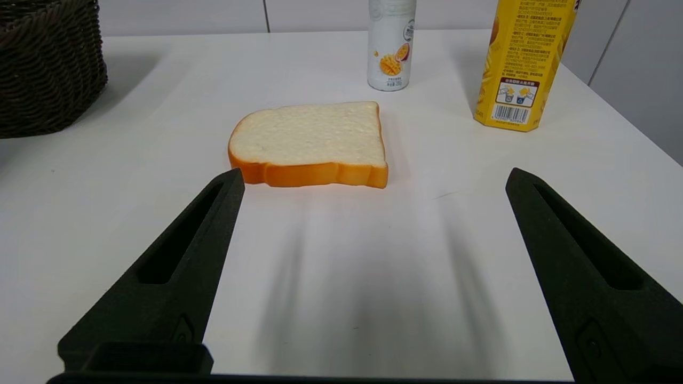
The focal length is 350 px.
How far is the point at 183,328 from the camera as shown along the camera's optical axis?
0.08 m

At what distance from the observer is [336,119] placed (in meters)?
0.32

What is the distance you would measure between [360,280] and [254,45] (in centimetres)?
47.7

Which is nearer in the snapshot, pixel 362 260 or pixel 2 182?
pixel 362 260

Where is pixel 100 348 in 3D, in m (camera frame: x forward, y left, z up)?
(0.061, 0.043, -0.028)

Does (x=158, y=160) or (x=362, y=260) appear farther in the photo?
(x=158, y=160)

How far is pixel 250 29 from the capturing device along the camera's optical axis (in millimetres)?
606

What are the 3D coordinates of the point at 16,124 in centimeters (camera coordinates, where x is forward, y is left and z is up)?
(35.5, 33.7, 7.0)

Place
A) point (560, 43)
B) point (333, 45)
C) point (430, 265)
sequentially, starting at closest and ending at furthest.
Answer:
point (430, 265)
point (560, 43)
point (333, 45)

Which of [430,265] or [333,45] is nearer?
[430,265]

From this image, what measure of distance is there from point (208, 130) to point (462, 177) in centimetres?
25.8

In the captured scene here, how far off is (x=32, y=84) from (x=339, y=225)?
1.084 ft

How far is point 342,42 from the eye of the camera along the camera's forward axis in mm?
544

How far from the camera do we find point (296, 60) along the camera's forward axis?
500 mm

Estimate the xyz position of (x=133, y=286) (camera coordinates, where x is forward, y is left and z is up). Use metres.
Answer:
(0.077, 0.047, -0.021)

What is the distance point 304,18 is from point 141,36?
11.99 inches

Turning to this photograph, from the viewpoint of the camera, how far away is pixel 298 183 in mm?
283

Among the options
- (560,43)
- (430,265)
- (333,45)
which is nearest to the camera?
(430,265)

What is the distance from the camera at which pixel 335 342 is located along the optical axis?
0.19 metres

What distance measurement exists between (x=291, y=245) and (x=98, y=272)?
13.0cm

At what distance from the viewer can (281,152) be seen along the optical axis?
0.928 feet

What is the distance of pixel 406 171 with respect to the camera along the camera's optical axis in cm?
29.5

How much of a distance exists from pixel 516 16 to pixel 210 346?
319 millimetres
